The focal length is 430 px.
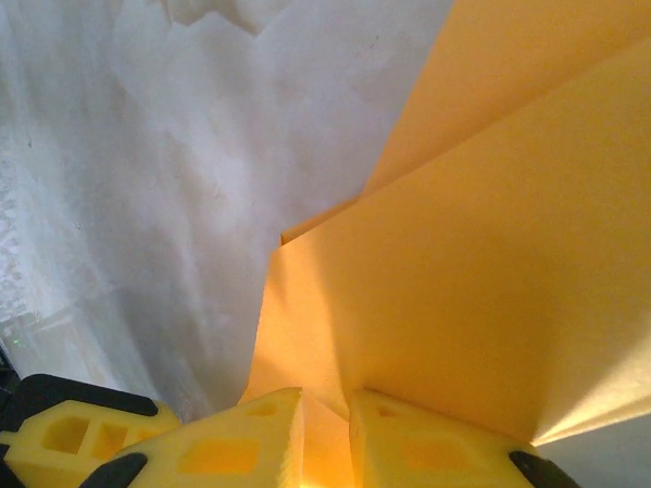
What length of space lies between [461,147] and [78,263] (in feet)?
0.609

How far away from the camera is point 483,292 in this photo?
6.8cm

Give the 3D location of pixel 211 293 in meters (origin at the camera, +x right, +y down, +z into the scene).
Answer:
(-0.033, 0.014, 0.124)

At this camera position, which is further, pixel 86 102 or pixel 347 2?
pixel 86 102

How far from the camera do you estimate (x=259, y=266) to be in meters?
0.106

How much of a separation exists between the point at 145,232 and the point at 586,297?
0.130 m

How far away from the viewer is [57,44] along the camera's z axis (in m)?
0.163

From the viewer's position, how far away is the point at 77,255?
0.192 m

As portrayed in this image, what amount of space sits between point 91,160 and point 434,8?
142mm

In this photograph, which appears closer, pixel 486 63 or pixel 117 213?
pixel 486 63

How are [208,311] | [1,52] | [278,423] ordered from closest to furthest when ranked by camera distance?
1. [278,423]
2. [208,311]
3. [1,52]

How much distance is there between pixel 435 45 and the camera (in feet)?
0.218

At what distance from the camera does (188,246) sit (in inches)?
5.01

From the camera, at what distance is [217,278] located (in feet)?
0.393

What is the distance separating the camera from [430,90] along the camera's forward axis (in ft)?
0.225

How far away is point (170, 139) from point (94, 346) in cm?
12.7

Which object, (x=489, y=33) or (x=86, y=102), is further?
(x=86, y=102)

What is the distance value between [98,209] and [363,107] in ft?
0.430

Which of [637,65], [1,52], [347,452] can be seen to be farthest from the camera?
[1,52]

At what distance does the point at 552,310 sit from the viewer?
61 mm

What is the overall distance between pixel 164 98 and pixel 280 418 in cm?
9.3

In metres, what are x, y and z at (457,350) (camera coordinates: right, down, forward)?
(0.023, 0.018, 0.073)

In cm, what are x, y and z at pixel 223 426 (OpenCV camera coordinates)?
(-1.7, 3.1, 7.2)
